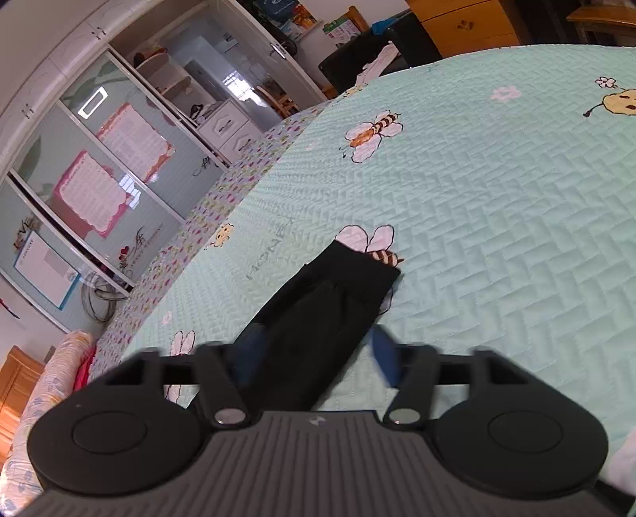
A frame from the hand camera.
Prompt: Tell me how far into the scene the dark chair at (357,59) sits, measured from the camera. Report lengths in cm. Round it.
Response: About 146cm

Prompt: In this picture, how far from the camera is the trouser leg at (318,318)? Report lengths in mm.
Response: About 281mm

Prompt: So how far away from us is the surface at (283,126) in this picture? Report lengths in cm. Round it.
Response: About 116cm

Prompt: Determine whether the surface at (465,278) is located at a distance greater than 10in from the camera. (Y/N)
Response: N

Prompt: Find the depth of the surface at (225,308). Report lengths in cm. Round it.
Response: About 46cm

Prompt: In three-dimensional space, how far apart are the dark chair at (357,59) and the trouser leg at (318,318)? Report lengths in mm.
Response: About 1730mm

